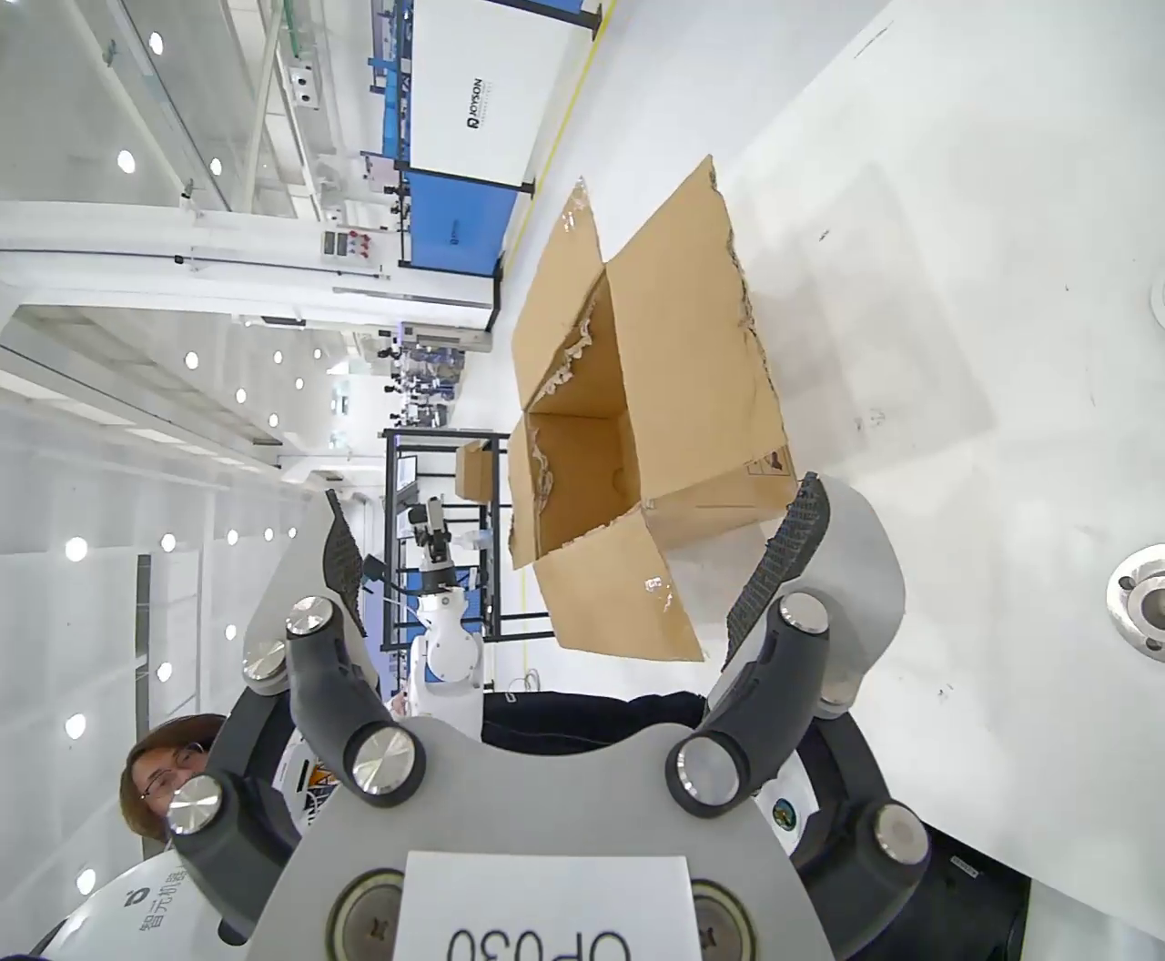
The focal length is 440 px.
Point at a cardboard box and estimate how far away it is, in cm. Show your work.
Location: (475, 461)
Endpoints: (472, 500), (475, 440)
Size in the image = √((475 − 472)² + (500 − 440)²) = 60 px
True size ≈ 22.5 cm
Distance from the camera = focal length × true size ÷ size in the image = 440 × 22.5 ÷ 60 = 165.0 cm
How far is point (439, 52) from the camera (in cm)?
258.1
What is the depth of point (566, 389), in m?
0.613
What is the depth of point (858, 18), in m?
0.942
